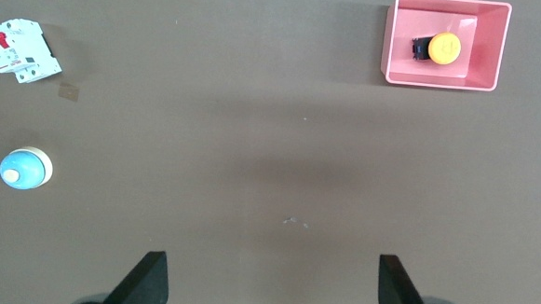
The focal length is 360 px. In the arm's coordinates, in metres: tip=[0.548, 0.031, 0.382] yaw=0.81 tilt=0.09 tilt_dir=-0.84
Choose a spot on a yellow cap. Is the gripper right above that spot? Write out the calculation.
Yellow cap: pixel (445, 46)
Going straight down, the gripper lands at: (292, 118)
Gap right in the picture ≈ 0.191 m
Gap up in the picture ≈ 0.101 m
Picture right, in the arm's axes = (cos(yaw), sin(yaw)) = (cos(0.81), sin(0.81)) = (0.689, 0.724)
Picture up, in the arm's axes = (-sin(yaw), cos(yaw)) = (-0.724, 0.689)
Move = gap right × picture right + gap up × picture up = 0.191 × (0.689, 0.724) + 0.101 × (-0.724, 0.689) = (0.058, 0.208) m
Goal = tip + move = (0.548, 0.031) + (0.058, 0.208) = (0.606, 0.239) m
Length of the move = √(0.058² + 0.208²) = 0.216 m
Lined up (within 0.02 m)? 0.216 ≥ 0.02, so no
